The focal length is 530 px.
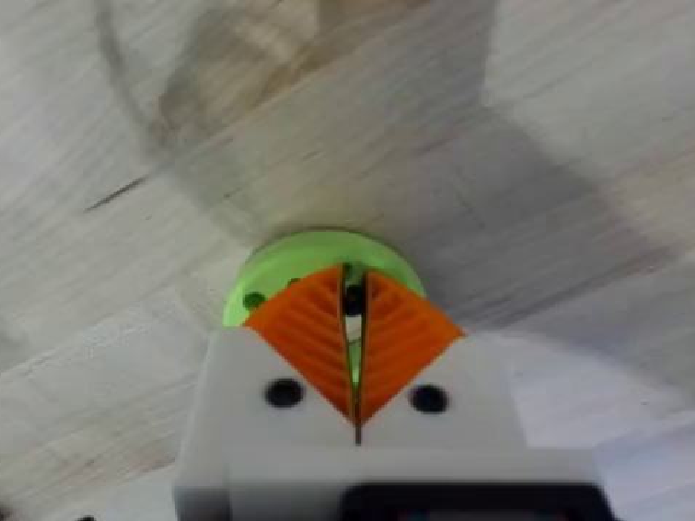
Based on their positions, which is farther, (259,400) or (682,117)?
(682,117)

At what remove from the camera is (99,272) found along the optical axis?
23.2 centimetres

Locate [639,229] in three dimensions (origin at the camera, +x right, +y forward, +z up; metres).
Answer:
(0.118, 0.215, 0.013)

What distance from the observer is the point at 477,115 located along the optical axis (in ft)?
0.64

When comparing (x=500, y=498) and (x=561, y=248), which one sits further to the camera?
(x=561, y=248)

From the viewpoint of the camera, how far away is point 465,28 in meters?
0.18

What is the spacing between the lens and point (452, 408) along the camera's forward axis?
0.392 feet

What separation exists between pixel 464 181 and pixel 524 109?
0.112 feet

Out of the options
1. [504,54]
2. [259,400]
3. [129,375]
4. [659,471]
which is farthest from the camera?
[659,471]

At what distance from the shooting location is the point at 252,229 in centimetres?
21.9

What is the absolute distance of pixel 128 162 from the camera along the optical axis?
0.21m

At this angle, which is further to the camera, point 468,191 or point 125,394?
point 125,394

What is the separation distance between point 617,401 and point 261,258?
188 mm

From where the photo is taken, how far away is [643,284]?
0.23 metres

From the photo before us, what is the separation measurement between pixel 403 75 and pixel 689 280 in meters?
0.15

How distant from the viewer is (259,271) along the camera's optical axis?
216mm

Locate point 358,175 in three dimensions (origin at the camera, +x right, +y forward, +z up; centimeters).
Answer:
(0.4, 20.6, 3.3)

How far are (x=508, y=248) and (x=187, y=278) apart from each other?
0.453 feet

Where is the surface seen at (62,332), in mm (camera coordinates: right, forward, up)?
(-134, 248, -34)

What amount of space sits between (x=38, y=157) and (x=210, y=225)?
0.07 meters

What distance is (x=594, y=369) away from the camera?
0.25 m

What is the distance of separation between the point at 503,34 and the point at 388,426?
5.43 inches

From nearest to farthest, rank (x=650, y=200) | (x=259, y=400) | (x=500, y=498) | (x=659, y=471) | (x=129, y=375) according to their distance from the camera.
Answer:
(x=500, y=498), (x=259, y=400), (x=650, y=200), (x=129, y=375), (x=659, y=471)
